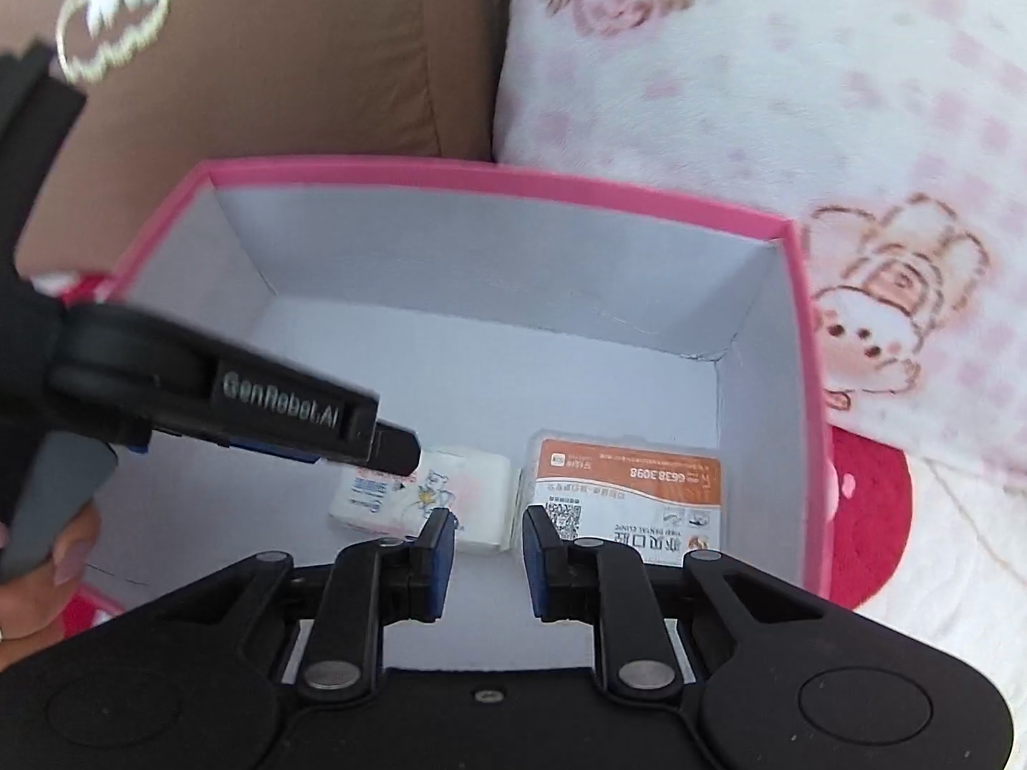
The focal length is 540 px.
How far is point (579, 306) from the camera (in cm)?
26.8
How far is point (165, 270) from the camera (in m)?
0.226
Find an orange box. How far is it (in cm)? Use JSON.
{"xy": [629, 499], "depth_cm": 21.2}
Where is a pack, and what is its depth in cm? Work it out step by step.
Location: (464, 499)
Opposite edges: (341, 477), (512, 508)
Size in pixels = sqrt((512 - 341)^2 + (508 - 477)^2) = 174 px
Actual size: about 7.9 cm
Distance = focal length * actual size / size in pixels = 540 * 7.9 / 174 = 24.5 cm
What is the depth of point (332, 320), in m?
0.311
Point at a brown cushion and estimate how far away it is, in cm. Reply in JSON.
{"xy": [242, 48], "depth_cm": 19.1}
